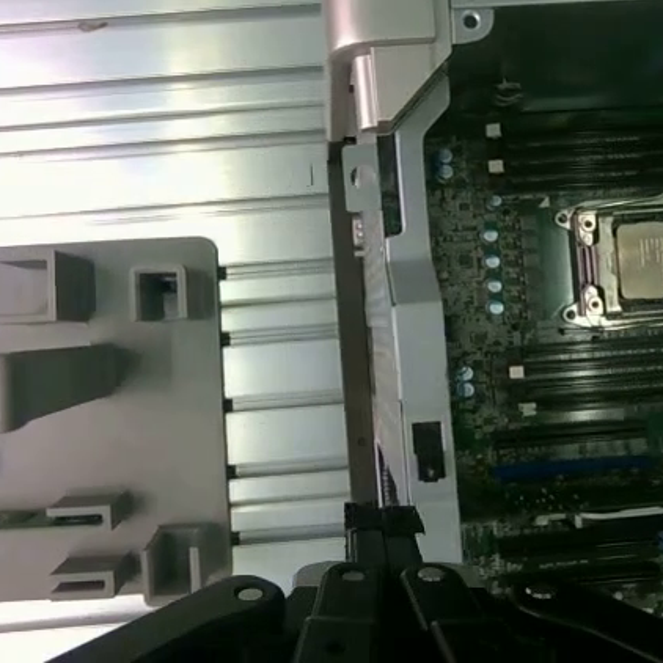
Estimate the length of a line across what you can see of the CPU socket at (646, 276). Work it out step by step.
True size ≈ 7.3 cm
Edge pixels: (640, 199), (650, 324)
Size in pixels = √((650 - 640)² + (324 - 199)²) = 125 px
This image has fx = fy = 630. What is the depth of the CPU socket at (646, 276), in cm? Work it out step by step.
Depth = focal length · true size / size in pixels = 630 · 7.3 / 125 = 36.8 cm
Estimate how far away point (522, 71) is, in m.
0.30
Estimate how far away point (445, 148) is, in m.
0.36
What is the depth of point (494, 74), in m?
0.30
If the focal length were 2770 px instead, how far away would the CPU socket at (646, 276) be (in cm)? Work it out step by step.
Depth = focal length · true size / size in pixels = 2770 · 7.3 / 125 = 161.8 cm
